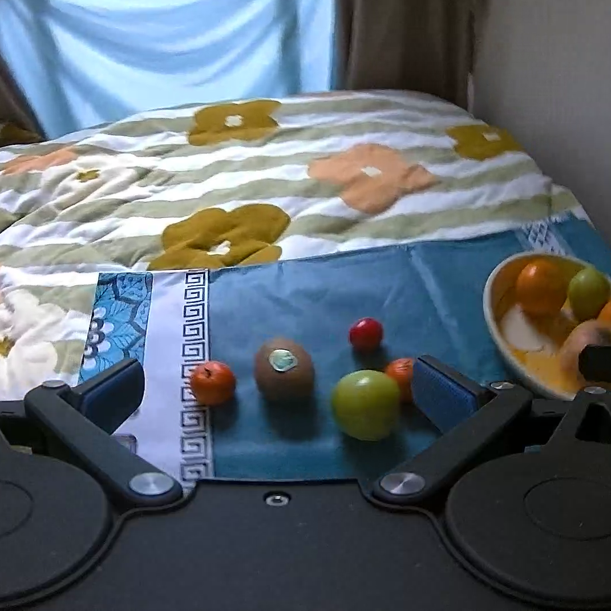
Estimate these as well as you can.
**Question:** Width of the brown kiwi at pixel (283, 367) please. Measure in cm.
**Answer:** roughly 4.9 cm

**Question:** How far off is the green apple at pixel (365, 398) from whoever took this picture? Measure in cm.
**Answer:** 29.8 cm, roughly.

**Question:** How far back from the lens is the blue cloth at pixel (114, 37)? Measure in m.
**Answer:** Roughly 1.345 m from the viewpoint.

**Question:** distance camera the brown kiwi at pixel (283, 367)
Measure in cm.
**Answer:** Roughly 33.4 cm from the viewpoint.

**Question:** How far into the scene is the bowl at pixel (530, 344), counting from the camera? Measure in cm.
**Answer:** It's 36.2 cm away.

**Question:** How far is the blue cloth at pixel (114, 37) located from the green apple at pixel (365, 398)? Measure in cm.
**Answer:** About 156.1 cm apart.

